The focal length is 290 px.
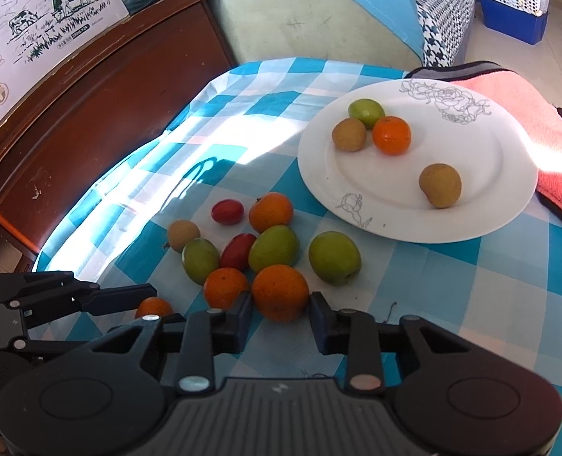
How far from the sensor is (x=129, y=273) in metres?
0.24

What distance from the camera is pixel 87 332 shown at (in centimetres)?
21.4

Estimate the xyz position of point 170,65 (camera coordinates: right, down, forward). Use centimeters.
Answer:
(-16.4, -24.1, 36.0)

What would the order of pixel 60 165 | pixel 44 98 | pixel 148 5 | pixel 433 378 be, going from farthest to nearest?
pixel 148 5 > pixel 60 165 > pixel 44 98 > pixel 433 378

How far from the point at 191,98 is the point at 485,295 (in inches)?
17.97

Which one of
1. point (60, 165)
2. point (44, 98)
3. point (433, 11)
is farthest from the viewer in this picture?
point (433, 11)

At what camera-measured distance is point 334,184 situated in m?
0.21

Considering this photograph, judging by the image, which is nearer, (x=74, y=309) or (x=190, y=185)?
(x=74, y=309)

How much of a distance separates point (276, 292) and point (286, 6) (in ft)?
1.29

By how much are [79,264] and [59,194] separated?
99 mm

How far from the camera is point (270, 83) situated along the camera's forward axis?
384 mm

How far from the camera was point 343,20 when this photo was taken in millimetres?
305

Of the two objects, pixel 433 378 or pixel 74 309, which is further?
pixel 74 309

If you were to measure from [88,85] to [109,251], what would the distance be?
21.2cm

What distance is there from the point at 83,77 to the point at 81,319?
28.1cm

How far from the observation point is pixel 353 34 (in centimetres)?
31.5

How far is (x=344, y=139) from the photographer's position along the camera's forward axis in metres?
0.23

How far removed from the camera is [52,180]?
0.28 metres

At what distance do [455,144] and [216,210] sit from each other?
20.7cm

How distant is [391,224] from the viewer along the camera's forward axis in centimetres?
17.2

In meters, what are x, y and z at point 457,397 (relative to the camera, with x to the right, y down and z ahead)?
(0.037, 0.036, 0.045)

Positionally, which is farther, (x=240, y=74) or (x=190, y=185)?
(x=240, y=74)

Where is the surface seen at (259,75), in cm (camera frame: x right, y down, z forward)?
(-3.3, -23.7, 40.8)
